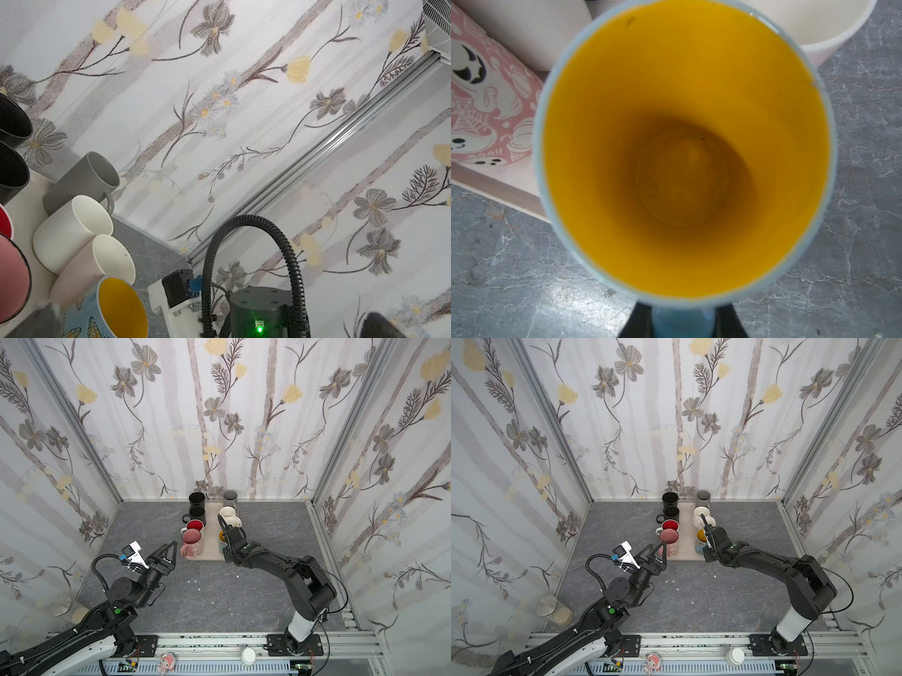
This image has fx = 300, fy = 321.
Input: How far forward must the end effector still travel before its fingertips come level with the blue mug located at 119,315? Give it in meters.
Output: 0.204
Input: Which side of the fingers is the blue mug located at 119,315 on, and how far over? Give it in meters. Count right as positive.
Output: -0.111
